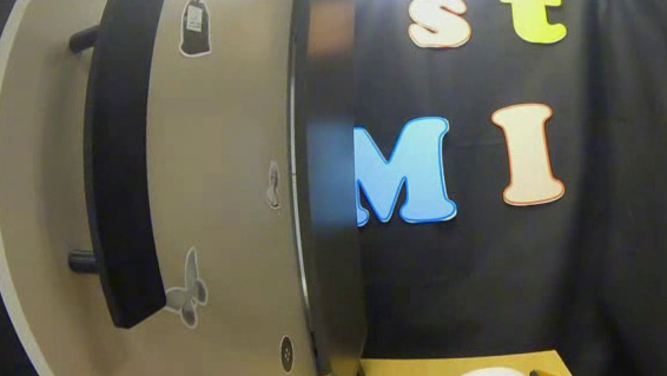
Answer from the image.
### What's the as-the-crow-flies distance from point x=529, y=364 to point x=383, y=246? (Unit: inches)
18.5 inches

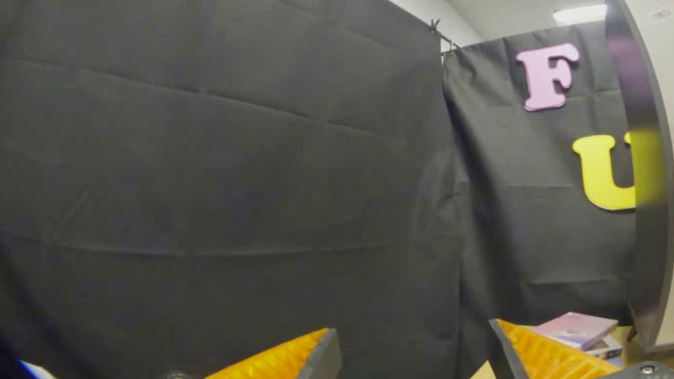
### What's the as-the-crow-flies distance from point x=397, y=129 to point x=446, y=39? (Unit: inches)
35.9 inches

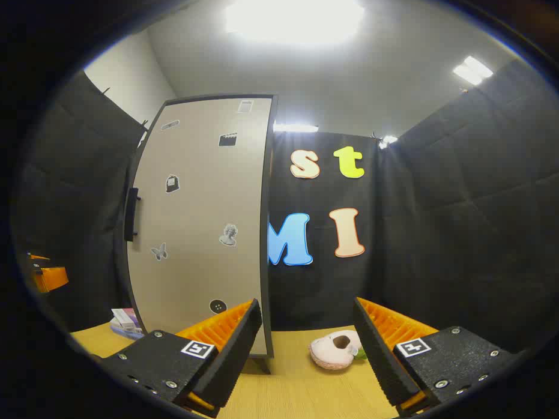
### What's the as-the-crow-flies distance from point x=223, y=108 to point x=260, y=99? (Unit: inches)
4.4 inches

